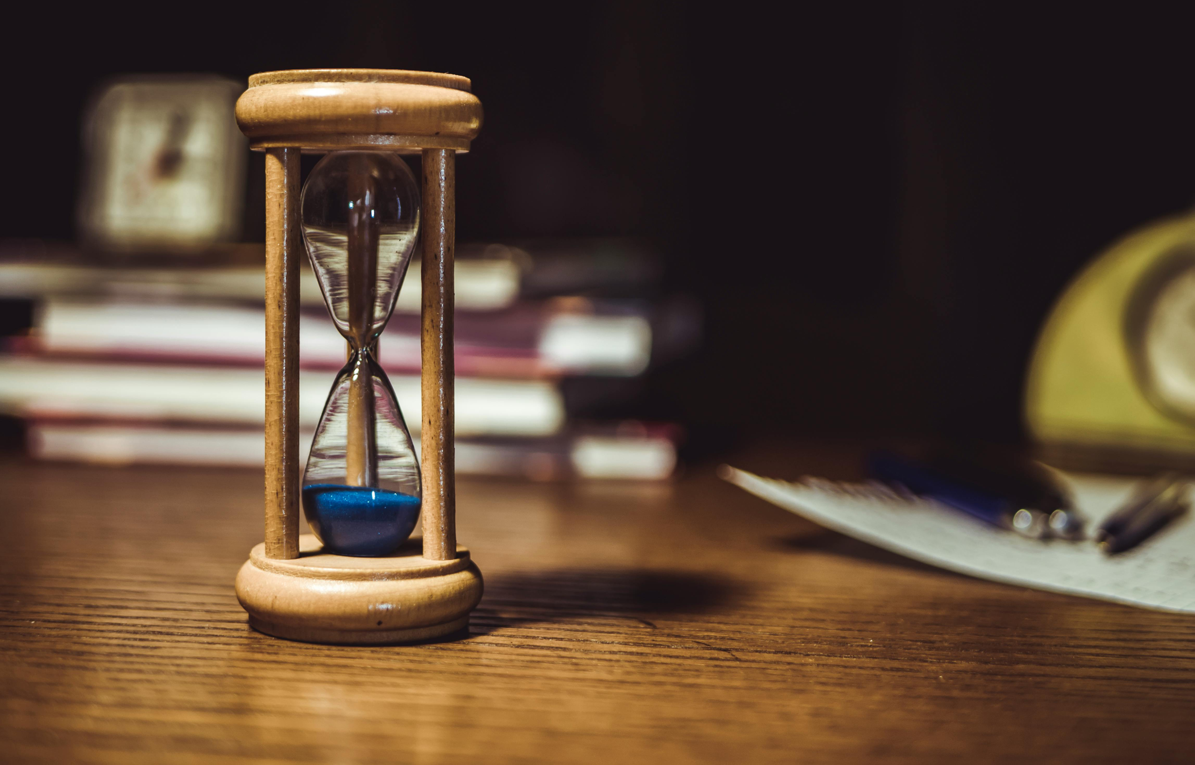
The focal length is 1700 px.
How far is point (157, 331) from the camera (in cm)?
52.4
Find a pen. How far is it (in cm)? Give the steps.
Location: (983, 497)
Opposite edges: (868, 462), (1080, 529)
Span in pixels = sqrt((1080 - 868)^2 + (529 - 462)^2) = 222 px
Real span: about 5.7 cm
Depth = focal length * real span / span in pixels = 1700 * 5.7 / 222 = 43.6 cm
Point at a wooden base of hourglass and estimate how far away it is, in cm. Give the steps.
Location: (359, 594)
Opposite edges: (237, 594), (481, 594)
Span in pixels = 481 - 237 = 244 px
Real span: about 4.6 cm
Depth = focal length * real span / span in pixels = 1700 * 4.6 / 244 = 32.0 cm
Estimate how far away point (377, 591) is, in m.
0.32
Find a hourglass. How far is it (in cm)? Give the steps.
Location: (361, 399)
Opposite edges: (361, 70), (361, 639)
Span in pixels = 639 - 70 = 569 px
Real span: about 11.1 cm
Depth = focal length * real span / span in pixels = 1700 * 11.1 / 569 = 33.2 cm
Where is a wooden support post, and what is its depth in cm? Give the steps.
Location: (438, 353)
Opposite edges: (438, 148), (438, 557)
Span in pixels = 557 - 148 = 409 px
Real span: about 8.0 cm
Depth = focal length * real span / span in pixels = 1700 * 8.0 / 409 = 33.3 cm
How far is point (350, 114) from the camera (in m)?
0.32
